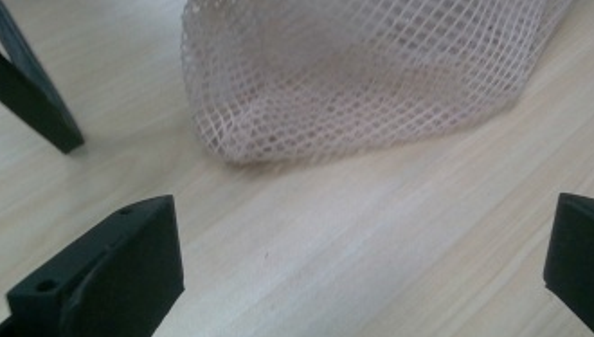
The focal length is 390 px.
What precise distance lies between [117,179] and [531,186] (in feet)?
0.713

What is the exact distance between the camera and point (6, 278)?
0.636ft

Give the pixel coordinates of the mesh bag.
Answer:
[366,67]

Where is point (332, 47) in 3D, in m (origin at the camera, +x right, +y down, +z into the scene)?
(0.018, -0.061, 0.199)

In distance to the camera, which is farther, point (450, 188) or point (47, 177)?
point (47, 177)

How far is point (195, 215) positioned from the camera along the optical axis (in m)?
0.201

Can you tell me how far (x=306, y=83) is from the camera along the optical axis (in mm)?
211

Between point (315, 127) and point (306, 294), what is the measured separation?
0.085 metres

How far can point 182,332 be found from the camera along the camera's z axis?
17.2cm

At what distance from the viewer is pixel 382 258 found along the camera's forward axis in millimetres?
180

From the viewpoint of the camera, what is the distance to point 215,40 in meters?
0.203

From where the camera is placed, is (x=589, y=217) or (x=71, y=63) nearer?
(x=589, y=217)

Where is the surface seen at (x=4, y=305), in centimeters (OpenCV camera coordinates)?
(-13.5, 6.4, 18.7)

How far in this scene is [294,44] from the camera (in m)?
0.198

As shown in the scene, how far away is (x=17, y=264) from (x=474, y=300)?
0.218m

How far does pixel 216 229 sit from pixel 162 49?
0.446 feet

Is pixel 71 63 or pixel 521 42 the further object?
pixel 71 63

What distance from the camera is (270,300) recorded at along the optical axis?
17.6 cm
